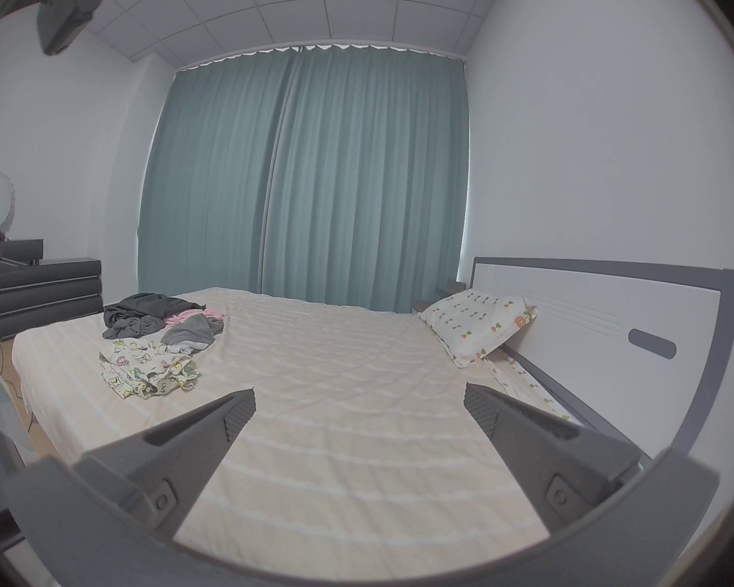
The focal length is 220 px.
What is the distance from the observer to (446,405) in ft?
1.81

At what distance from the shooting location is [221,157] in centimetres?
161.9

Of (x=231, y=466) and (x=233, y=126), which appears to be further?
(x=233, y=126)

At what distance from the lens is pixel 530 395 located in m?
0.61

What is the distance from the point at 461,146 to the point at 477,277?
118.3cm

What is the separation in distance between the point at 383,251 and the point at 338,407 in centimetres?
147.0

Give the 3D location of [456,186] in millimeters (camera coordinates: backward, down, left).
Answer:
(-1708, -894, -774)

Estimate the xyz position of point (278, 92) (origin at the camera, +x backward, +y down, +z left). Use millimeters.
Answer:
(-1510, -1873, 811)

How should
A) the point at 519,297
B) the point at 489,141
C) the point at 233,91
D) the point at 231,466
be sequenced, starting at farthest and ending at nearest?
the point at 233,91, the point at 489,141, the point at 519,297, the point at 231,466

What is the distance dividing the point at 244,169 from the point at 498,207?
6.701 feet

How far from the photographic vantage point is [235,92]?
58.48 inches

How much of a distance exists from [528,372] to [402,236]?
1340mm

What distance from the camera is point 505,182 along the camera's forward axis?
111.4 centimetres

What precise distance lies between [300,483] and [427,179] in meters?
1.99

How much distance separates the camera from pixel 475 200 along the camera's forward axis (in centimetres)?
156.1

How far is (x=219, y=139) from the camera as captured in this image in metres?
1.58

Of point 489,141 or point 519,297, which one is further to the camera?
point 489,141

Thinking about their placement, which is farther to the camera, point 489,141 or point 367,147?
point 367,147

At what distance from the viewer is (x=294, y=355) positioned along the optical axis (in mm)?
743

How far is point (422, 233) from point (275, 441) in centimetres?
177.2

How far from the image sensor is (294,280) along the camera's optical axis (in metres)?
1.84

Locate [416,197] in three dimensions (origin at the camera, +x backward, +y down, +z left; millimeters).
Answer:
(-1732, -783, -415)

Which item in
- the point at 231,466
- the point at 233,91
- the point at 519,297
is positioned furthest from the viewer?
the point at 233,91
